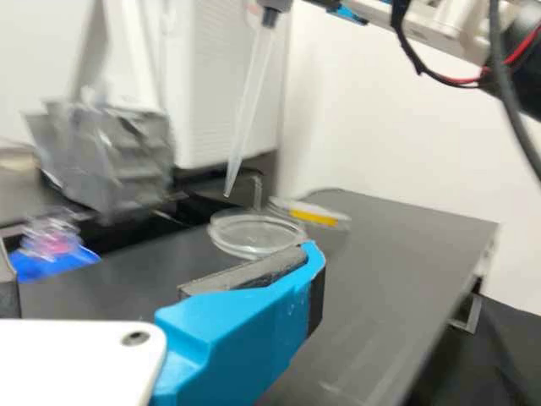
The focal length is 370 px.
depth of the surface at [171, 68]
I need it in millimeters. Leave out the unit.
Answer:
461
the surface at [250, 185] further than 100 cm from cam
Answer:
No.
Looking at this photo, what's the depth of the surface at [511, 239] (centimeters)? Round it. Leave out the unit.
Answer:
62
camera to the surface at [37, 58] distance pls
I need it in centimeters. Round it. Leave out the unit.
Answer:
54
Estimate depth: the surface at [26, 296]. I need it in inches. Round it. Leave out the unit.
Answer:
10
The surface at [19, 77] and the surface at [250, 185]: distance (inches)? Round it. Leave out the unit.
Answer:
16
